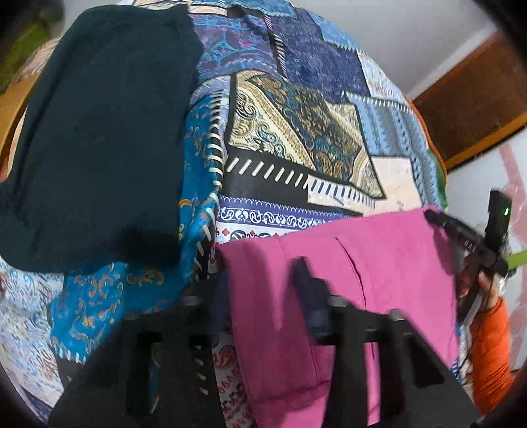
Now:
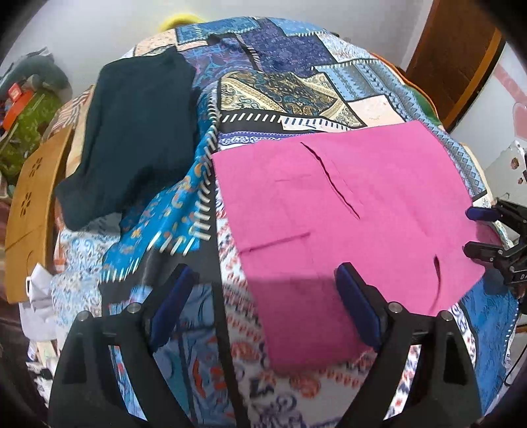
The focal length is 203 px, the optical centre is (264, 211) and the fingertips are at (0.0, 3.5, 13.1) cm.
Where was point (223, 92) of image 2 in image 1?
[239, 109]
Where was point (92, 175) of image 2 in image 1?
[26, 189]
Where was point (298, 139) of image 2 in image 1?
[334, 232]
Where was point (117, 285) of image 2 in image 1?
[75, 366]
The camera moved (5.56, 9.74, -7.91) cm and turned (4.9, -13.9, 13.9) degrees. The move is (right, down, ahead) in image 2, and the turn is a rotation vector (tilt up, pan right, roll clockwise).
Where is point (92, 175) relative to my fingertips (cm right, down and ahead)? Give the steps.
Same point in image 1: (26, 189)
Lens distortion: too large to triangulate
Estimated depth ~ 20.2 cm
Right of the camera ~ -23.9 cm
Down from the camera ~ -5.0 cm
From the fingertips = (right, down, depth) - fingertips = (-23.9, -5.0, 20.2) - (0.0, 3.5, 13.1) = (-23.9, -8.5, 7.1) cm
Between the fingers? no
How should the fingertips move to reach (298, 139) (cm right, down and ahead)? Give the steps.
Same point in image 1: (334, 232)
Lens distortion: small
With the camera's turn undone = (334, 232) rotated by (-4.9, 13.9, -13.9) degrees = (402, 227)
Shift in x = 402 - 298 = 104 px
Pixels from centre = 402 - 264 = 138 px
Depth = (focal length * move right - pixels from centre * move ahead) / shift = (203 * 5.56 - 138 * (-7.91)) / 104 = (1128.68 - (-1091.58)) / 104 = 2220.26 / 104 = 21.3 cm
Right of the camera ~ 3.8 cm
Down from the camera ~ -8.0 cm
From the fingertips = (right, down, depth) - fingertips = (3.8, -8.0, 21.3) - (0.0, 3.5, 13.1) = (3.8, -11.5, 8.2) cm
Between the fingers? no
